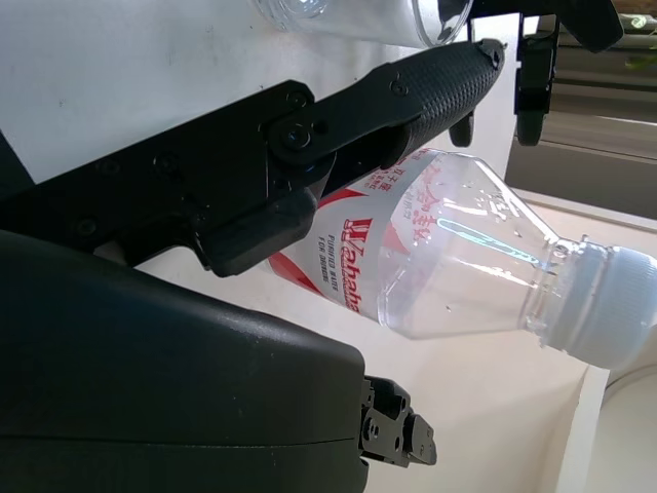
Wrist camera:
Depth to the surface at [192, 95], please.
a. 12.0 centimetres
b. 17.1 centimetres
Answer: b
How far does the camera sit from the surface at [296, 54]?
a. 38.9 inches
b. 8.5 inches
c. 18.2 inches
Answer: b
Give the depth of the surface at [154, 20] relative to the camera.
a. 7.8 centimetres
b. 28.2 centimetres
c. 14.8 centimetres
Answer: c
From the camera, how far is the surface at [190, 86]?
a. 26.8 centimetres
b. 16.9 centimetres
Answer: b
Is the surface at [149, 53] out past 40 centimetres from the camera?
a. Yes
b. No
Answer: b
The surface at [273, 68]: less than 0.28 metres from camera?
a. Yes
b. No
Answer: a
